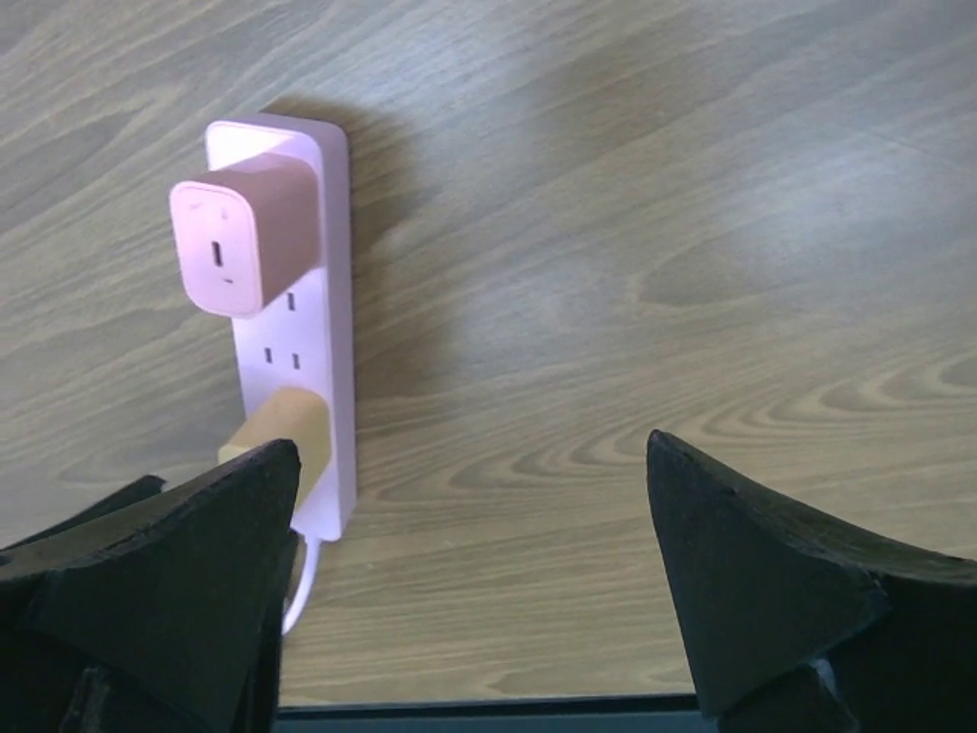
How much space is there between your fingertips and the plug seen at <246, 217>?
around 0.096 metres
